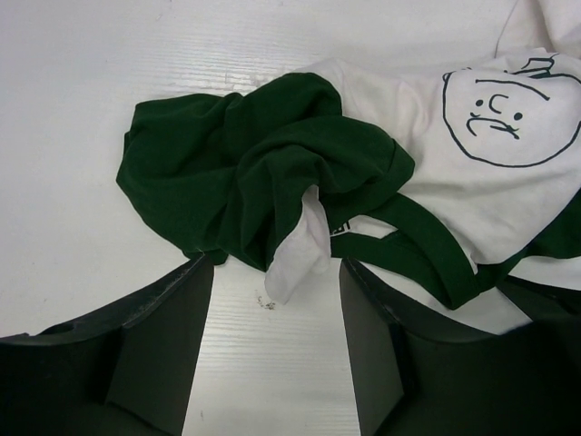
Prompt: Give me the depth of the bunched green sleeve located at (x=245, y=173).
Response: 0.223 metres

Prompt: Compute the norm of the vector from pixel (x=124, y=181) to the bunched green sleeve located at (x=245, y=173).
Response: 0.105 metres

Prompt: How distant is pixel (x=552, y=257) from pixel (x=295, y=195)?
Response: 0.238 metres

Prompt: Which is farther from the spot the photo was taken from, pixel (x=124, y=181) or pixel (x=539, y=259)?
Response: pixel (x=539, y=259)

